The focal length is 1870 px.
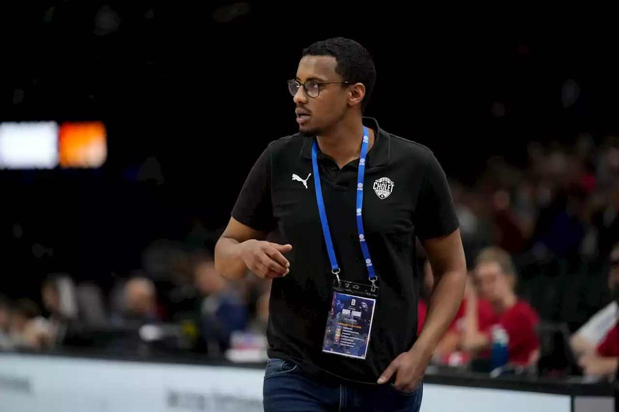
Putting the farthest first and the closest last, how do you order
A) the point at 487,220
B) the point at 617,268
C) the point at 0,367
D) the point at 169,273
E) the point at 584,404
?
1. the point at 169,273
2. the point at 487,220
3. the point at 0,367
4. the point at 617,268
5. the point at 584,404

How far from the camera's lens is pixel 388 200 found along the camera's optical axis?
5.63 meters

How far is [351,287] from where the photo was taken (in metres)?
5.54

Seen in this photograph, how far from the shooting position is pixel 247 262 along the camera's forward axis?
17.7 feet

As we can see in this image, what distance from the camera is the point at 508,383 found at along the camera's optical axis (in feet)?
29.8

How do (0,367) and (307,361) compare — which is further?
(0,367)

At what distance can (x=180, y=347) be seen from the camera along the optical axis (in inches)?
535

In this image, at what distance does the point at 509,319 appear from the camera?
37.4 feet

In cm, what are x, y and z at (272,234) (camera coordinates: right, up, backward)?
(-23, -17, -1157)

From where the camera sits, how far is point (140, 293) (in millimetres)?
17078

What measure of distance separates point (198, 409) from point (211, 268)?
18.9 feet

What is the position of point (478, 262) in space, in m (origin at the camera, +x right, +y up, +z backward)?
(1.17, -0.39, -12.93)

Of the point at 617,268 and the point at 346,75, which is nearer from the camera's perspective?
the point at 346,75

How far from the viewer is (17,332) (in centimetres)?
1806

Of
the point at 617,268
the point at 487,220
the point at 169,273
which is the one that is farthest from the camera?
the point at 169,273

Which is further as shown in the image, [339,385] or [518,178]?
[518,178]

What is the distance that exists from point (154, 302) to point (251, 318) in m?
1.42

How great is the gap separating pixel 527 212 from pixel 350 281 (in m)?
13.1

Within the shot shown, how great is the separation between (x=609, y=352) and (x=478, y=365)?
1.07 metres

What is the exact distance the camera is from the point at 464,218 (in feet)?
59.3

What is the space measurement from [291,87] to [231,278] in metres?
0.68

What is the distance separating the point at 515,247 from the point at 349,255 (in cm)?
1247

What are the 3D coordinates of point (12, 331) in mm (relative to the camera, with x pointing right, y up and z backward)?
(-2930, -1237, -18437)
